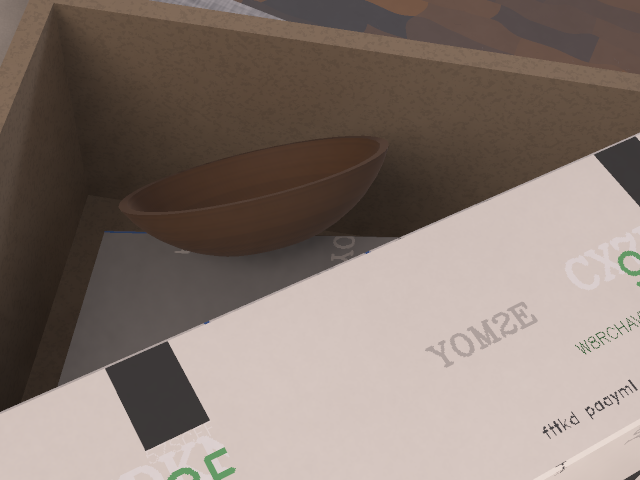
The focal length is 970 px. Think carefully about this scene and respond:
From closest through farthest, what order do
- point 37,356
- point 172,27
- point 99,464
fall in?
1. point 99,464
2. point 172,27
3. point 37,356

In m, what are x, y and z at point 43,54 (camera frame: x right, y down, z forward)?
(-0.100, -0.067, 0.353)

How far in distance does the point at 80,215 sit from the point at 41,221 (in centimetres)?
6.1

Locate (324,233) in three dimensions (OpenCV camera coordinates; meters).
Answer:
(0.002, -0.003, 0.451)

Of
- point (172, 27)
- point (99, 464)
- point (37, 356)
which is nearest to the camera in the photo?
point (99, 464)

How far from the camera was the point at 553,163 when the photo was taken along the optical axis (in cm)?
39.5

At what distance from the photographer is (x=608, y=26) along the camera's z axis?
1.631m

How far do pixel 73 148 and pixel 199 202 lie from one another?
0.251 feet

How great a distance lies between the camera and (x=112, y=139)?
16.38 inches

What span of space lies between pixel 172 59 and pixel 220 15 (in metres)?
0.027

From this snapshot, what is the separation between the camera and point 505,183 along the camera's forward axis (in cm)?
40.9

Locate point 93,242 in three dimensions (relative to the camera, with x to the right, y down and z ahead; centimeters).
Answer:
(-10.2, 0.1, 43.7)

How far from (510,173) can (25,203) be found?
19.3cm

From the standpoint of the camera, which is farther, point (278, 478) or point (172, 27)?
point (172, 27)

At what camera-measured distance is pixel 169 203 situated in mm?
363

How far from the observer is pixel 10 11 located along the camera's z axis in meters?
0.399

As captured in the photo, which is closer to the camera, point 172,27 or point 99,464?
point 99,464

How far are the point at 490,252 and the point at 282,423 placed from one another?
0.184 feet

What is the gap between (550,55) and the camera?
157.9 cm

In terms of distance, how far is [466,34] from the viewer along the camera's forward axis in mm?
1590

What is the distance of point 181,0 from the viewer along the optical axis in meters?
0.535

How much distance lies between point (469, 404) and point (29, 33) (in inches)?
9.37

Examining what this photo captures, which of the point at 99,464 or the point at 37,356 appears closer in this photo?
the point at 99,464
